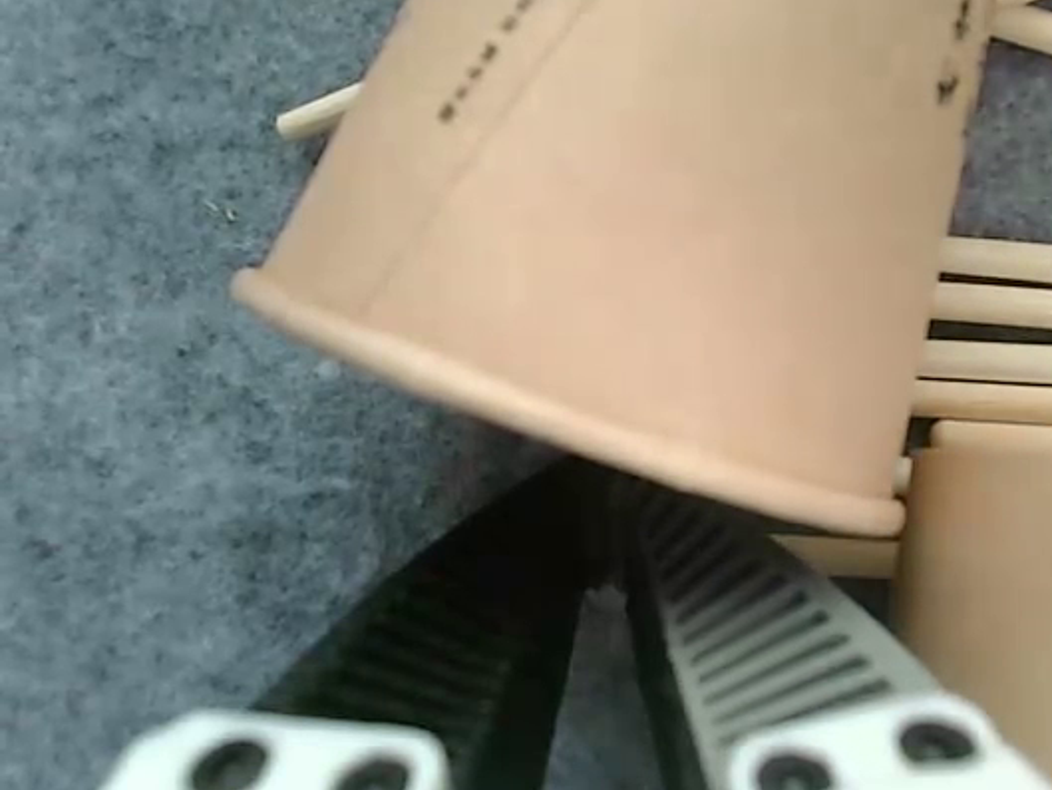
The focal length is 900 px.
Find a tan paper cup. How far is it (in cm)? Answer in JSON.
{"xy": [625, 207], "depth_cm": 7.4}
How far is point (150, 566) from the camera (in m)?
0.143
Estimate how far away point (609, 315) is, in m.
0.073
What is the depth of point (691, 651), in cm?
8.5
